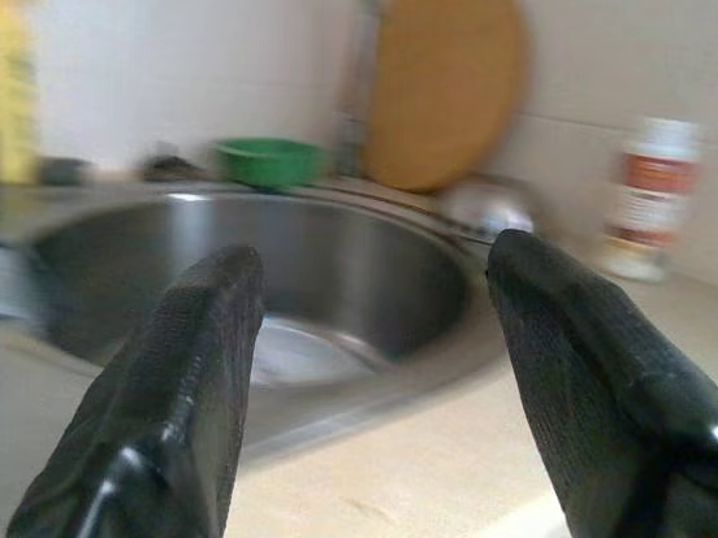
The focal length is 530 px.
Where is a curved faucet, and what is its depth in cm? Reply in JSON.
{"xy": [364, 57], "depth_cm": 69.0}
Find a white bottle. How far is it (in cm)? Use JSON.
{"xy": [645, 220], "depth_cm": 41.6}
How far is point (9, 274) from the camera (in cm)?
34.8
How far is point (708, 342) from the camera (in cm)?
33.6
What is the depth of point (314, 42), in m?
0.742
